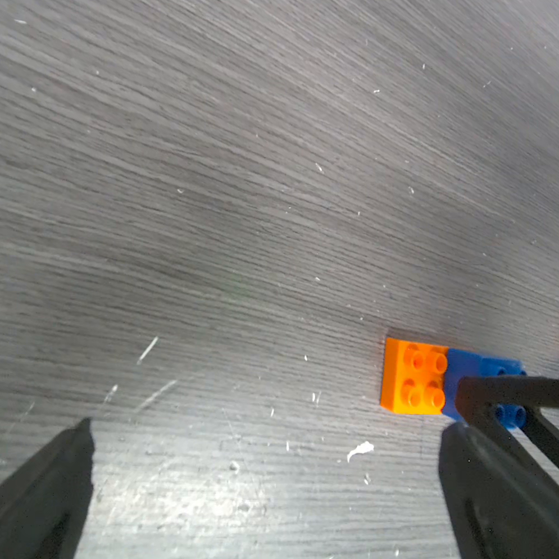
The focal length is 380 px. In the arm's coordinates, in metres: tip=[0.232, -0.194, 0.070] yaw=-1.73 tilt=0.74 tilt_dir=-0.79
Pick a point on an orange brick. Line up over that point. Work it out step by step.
Orange brick: at (413, 378)
Spot straight below the gripper: (185, 394)
Offset right in the image ≈ 0.113 m
Offset up in the image ≈ -0.004 m
Image right, in the arm's axes = (cos(yaw), sin(yaw)) = (cos(-1.73), sin(-1.73)) = (-0.159, -0.987)
Image up, in the arm's axes = (-sin(yaw), cos(yaw)) = (0.987, -0.159)
Move = offset right × image right + offset up × image up = 0.113 × (-0.159, -0.987) + (-0.004) × (0.987, -0.159) = (-0.022, -0.111) m
New position = tip + move = (0.232, -0.194) + (-0.022, -0.111) = (0.210, -0.305) m
Distance to move = √((-0.022)² + (-0.111)²) = 0.113 m
Lined up before the move (within 0.02 m)? 0.113 ≥ 0.02, so no
